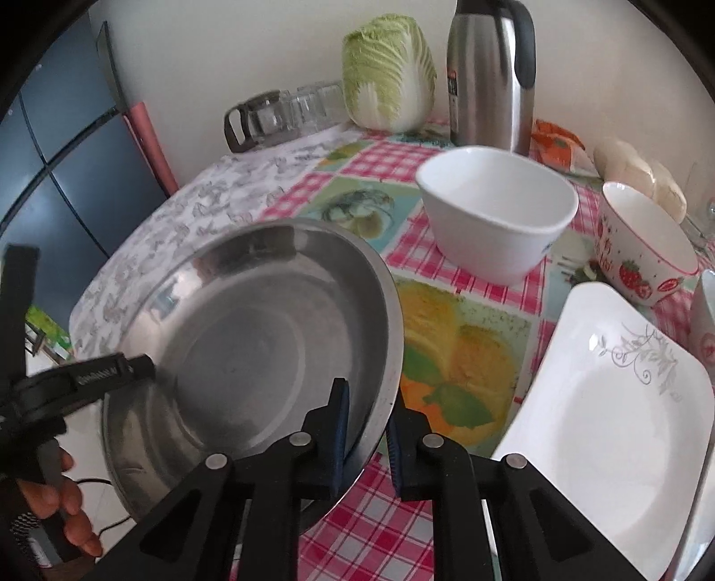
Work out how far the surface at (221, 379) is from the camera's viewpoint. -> 15.4 cm.
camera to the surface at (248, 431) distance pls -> 13.2 cm.
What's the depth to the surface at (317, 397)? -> 13.8 cm.
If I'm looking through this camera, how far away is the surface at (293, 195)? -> 29.5 cm.
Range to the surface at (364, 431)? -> 9.0 cm.
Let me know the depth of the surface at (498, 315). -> 16.4 cm.
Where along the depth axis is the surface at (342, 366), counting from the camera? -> 14.6 cm.
